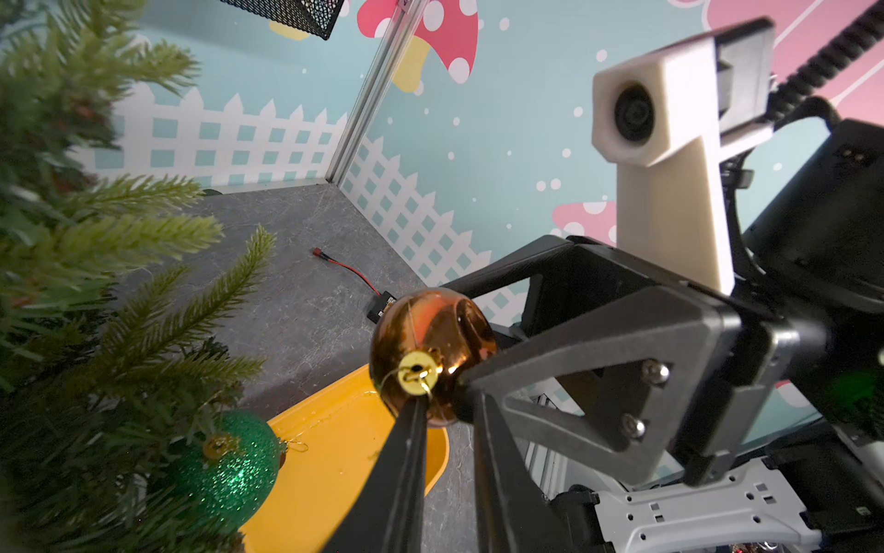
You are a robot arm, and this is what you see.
To put the glittery green ball at (225, 471) on the opposite side of the orange-gold ball at (434, 337) in the camera's view, should it be moved left or right?
Answer:
right
With y growing downward, would a filter keeping objects whose y is greater than the y of the orange-gold ball at (434, 337) keep the glittery green ball at (225, 471)?
Answer:
yes
Seen from the camera, does reaching the orange-gold ball at (434, 337) from its right put the hand between the glittery green ball at (225, 471) and the orange-gold ball at (434, 337)?
Answer:
no
